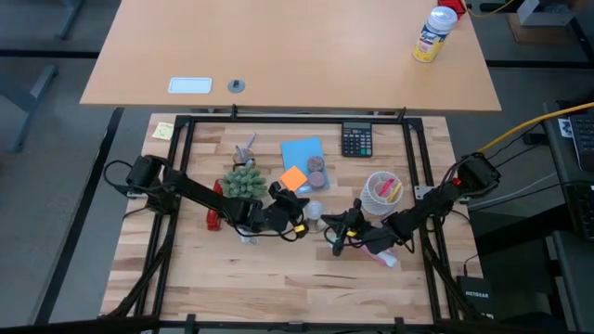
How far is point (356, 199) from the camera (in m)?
0.90
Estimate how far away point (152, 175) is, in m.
0.69
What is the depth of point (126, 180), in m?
0.68
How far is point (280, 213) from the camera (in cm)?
75.2
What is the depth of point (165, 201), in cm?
90.6
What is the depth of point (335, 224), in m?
0.87
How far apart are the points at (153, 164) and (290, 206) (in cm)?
35.7
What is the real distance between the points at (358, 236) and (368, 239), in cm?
8.4
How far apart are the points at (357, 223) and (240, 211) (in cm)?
32.0
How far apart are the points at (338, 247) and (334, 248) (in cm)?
1.1
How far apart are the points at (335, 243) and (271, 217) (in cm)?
20.8
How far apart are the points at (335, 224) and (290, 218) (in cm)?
13.2
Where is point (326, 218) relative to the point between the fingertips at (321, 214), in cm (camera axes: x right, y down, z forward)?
1.2, 0.8, -1.9
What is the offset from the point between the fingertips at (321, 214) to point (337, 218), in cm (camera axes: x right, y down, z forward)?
4.6, 0.8, -2.0
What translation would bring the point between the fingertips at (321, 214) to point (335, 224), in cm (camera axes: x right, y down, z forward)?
3.7, 2.0, -4.4
